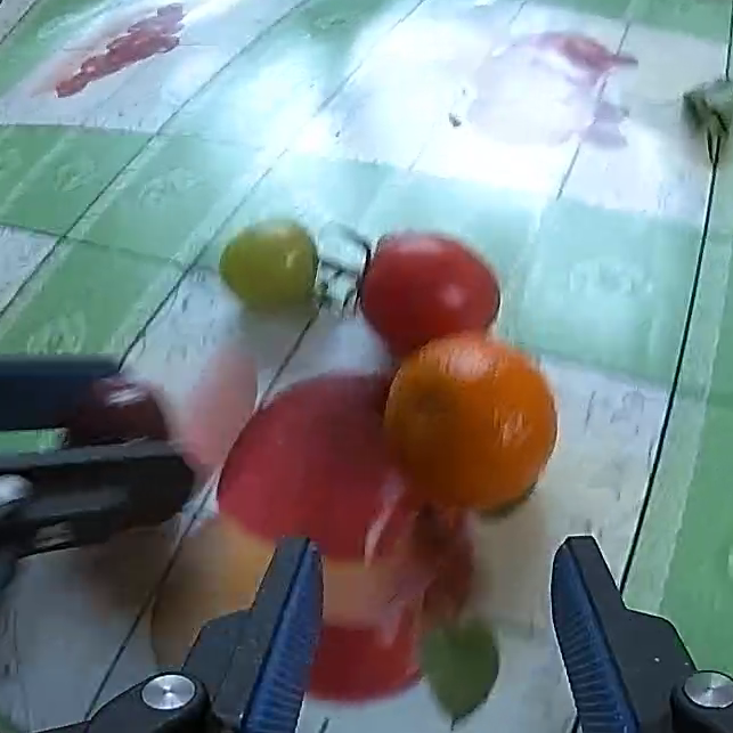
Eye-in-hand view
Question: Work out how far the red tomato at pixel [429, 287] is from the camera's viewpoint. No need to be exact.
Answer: ~0.16 metres

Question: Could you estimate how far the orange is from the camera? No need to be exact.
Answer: ~0.13 metres

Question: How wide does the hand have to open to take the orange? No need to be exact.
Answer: ~0.03 metres

